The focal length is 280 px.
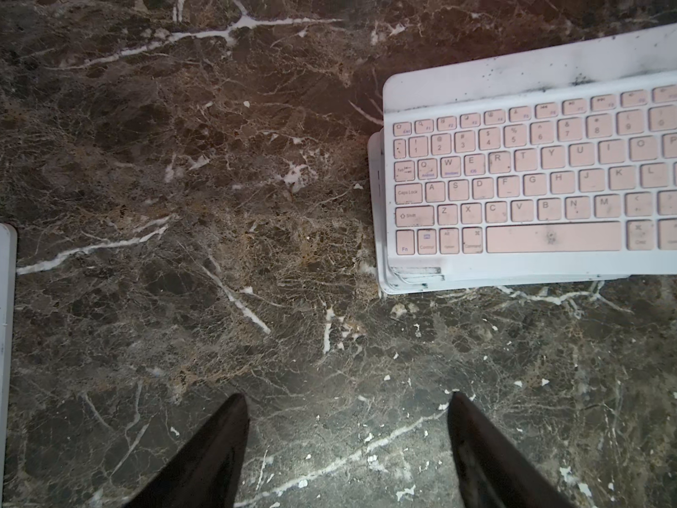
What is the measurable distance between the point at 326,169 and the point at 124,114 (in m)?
0.20

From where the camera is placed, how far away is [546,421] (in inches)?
11.18

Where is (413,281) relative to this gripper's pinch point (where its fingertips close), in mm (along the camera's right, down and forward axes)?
(64, -25, 155)

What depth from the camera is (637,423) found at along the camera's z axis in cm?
29.1

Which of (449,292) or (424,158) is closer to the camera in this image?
(424,158)

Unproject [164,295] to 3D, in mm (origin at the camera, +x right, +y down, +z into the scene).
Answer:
(-159, 35, 267)

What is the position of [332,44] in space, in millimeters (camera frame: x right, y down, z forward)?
(-6, -215, 307)

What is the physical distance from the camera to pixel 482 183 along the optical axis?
0.21 metres

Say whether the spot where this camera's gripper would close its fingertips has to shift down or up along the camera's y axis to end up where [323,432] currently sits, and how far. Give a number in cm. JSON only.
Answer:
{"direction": "down", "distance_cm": 10.5}

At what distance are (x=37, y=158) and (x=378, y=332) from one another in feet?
1.17

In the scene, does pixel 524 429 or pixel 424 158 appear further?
pixel 524 429

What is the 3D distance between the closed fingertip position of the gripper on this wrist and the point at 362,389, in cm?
19.2

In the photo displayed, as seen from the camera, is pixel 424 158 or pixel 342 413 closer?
pixel 424 158

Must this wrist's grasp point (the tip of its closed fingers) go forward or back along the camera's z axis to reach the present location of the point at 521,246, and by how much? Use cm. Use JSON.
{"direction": "forward", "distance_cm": 10.4}

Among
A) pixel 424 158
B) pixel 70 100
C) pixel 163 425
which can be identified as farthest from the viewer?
pixel 70 100

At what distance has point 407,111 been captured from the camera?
0.22m

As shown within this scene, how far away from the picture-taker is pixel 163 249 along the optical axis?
27.1 centimetres

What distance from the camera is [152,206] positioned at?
274 millimetres

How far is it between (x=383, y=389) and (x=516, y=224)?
0.18 meters

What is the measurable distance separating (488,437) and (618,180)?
0.668ft

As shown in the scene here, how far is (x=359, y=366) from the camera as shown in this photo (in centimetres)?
27.5

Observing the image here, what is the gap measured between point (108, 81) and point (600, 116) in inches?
16.61

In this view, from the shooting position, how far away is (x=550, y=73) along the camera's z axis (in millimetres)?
193

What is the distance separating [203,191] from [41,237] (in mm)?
144

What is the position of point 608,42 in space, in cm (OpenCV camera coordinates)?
(18.1, -13.2, 18.2)

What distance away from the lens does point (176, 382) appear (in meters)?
0.26

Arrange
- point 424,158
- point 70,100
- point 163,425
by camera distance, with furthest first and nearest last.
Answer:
point 70,100 > point 163,425 > point 424,158
